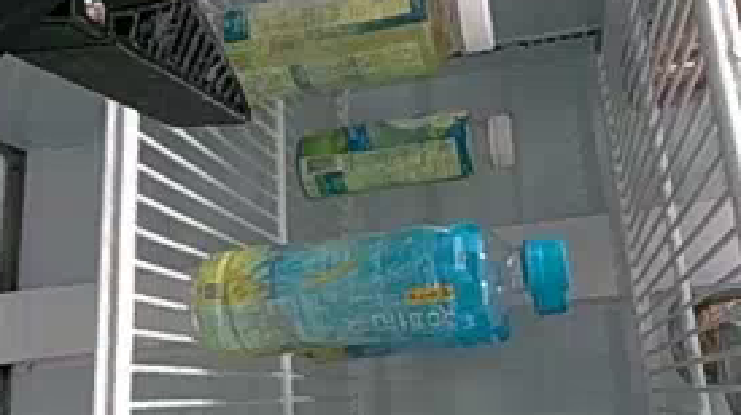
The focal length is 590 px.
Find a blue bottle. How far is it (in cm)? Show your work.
Pixel: (373, 295)
Endpoints: (196, 312), (565, 274)
Span in pixels = sqrt((565 - 196)^2 + (312 - 274)^2) = 371 px
True span: about 20.0 cm
Distance from the camera = focal length * true span / span in pixels = 590 * 20.0 / 371 = 31.8 cm
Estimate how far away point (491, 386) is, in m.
0.580
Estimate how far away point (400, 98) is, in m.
0.647
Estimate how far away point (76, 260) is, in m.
0.702
